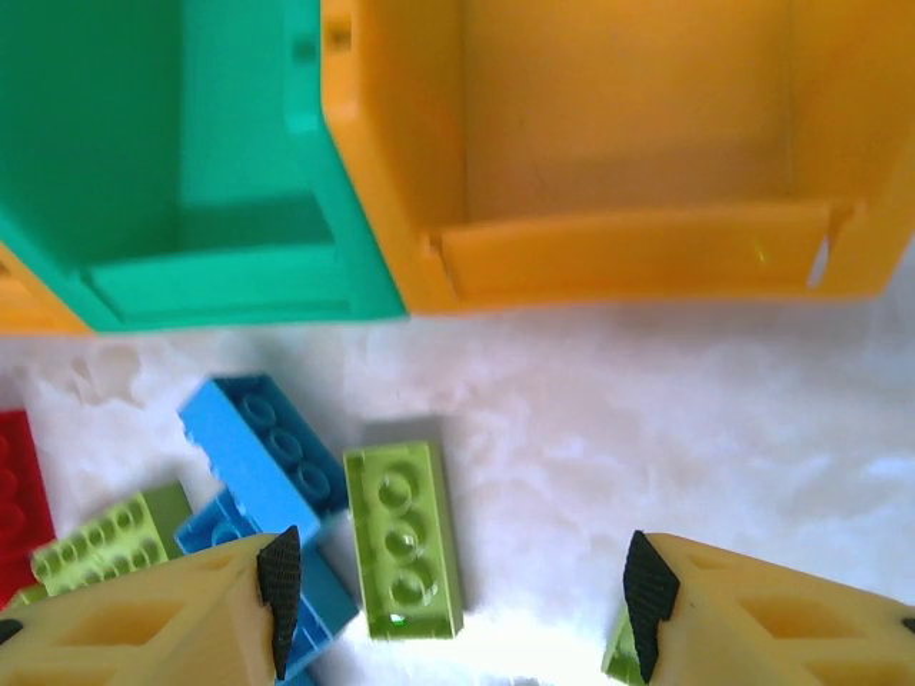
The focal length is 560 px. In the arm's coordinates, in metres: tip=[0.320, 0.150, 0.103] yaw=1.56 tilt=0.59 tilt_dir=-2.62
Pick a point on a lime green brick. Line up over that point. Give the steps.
Lime green brick: at (621, 658)
Going straight down, the gripper lands at: (552, 471)
Error right in the image: about 0.022 m
Error up in the image: about -0.054 m
Image right, in the arm's axes = (cos(yaw), sin(yaw)) = (cos(1.56), sin(1.56)) = (0.011, 1.000)
Image up, in the arm's axes = (-sin(yaw), cos(yaw)) = (-1.000, 0.011)
Move = error right * image right + error up * image up = 0.022 * (0.011, 1.000) + (-0.054) * (-1.000, 0.011) = (0.054, 0.021) m
Goal = tip + move = (0.320, 0.150) + (0.054, 0.021) = (0.374, 0.171) m
Distance to move = sqrt(0.054^2 + 0.021^2) = 0.058 m
Lined up already (within 0.02 m)? 0.058 >= 0.02, so no
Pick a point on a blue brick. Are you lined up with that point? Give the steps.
Blue brick: at (278, 470)
Going straight down, the gripper lands at: (552, 471)
Error right in the image: about -0.082 m
Error up in the image: about 0.002 m
Image right, in the arm's axes = (cos(yaw), sin(yaw)) = (cos(1.56), sin(1.56)) = (0.011, 1.000)
Image up, in the arm's axes = (-sin(yaw), cos(yaw)) = (-1.000, 0.011)
Move = error right * image right + error up * image up = -0.082 * (0.011, 1.000) + 0.002 * (-1.000, 0.011) = (-0.003, -0.082) m
Goal = tip + move = (0.320, 0.150) + (-0.003, -0.082) = (0.317, 0.068) m
Distance to move = sqrt((-0.003)^2 + (-0.082)^2) = 0.082 m
Lined up (within 0.02 m)? 0.082 >= 0.02, so no
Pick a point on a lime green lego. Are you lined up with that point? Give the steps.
Lime green lego: at (395, 482)
Going straight down, the gripper lands at: (552, 471)
Error right in the image: about -0.051 m
Error up in the image: about -0.005 m
Image right, in the arm's axes = (cos(yaw), sin(yaw)) = (cos(1.56), sin(1.56)) = (0.011, 1.000)
Image up, in the arm's axes = (-sin(yaw), cos(yaw)) = (-1.000, 0.011)
Move = error right * image right + error up * image up = -0.051 * (0.011, 1.000) + (-0.005) * (-1.000, 0.011) = (0.004, -0.051) m
Goal = tip + move = (0.320, 0.150) + (0.004, -0.051) = (0.324, 0.099) m
Distance to move = sqrt(0.004^2 + (-0.051)^2) = 0.051 m
Lined up (within 0.02 m)? 0.051 >= 0.02, so no
